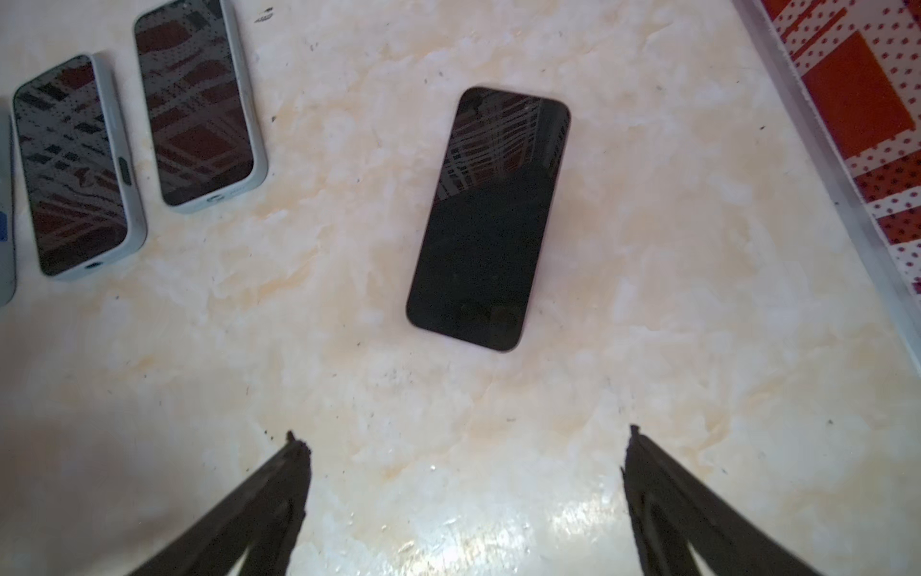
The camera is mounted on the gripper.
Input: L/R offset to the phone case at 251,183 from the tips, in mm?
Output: About 140 millimeters left, I think.
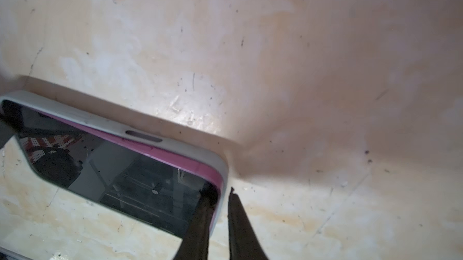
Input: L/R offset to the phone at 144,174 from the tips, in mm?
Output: About 46 millimeters left, I think.
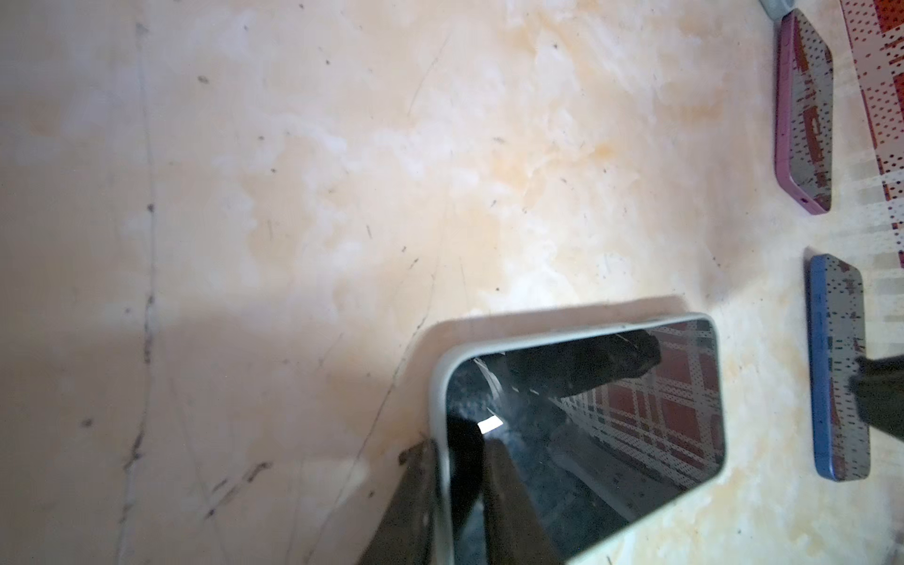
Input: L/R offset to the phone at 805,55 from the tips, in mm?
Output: About 278 millimeters right, I think.
